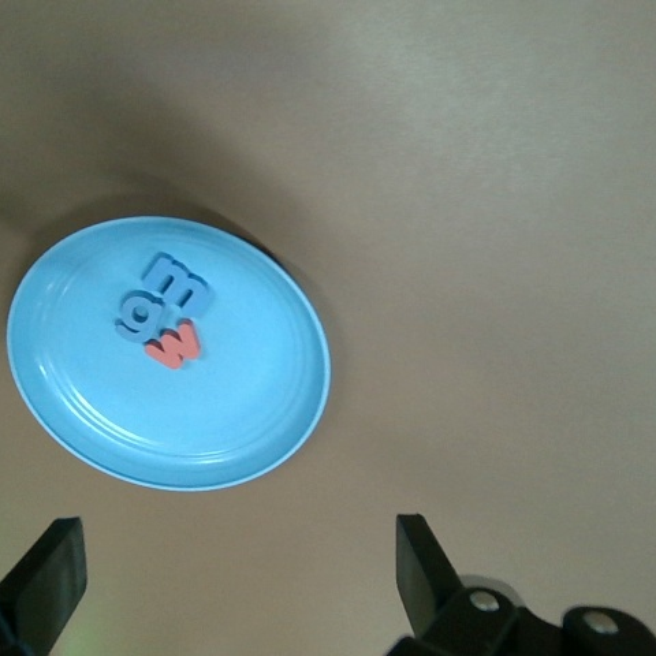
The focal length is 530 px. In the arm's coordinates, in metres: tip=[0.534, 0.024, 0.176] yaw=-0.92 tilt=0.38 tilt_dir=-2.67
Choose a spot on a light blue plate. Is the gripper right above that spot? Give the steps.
Light blue plate: pixel (208, 424)
Spot straight below the gripper: (273, 295)
Error right in the picture: about -0.047 m
Error up in the picture: about -0.098 m
Picture right, in the arm's axes = (cos(yaw), sin(yaw)) = (cos(-0.92), sin(-0.92)) = (0.606, -0.796)
Picture up, in the arm's axes = (-sin(yaw), cos(yaw)) = (0.796, 0.606)
Move = error right * picture right + error up * picture up = -0.047 * (0.606, -0.796) + (-0.098) * (0.796, 0.606) = (-0.106, -0.022) m
New position = tip + move = (0.534, 0.024) + (-0.106, -0.022) = (0.428, 0.002) m
Distance to move = sqrt((-0.106)^2 + (-0.022)^2) = 0.108 m
Lined up (within 0.02 m)? 0.108 >= 0.02, so no
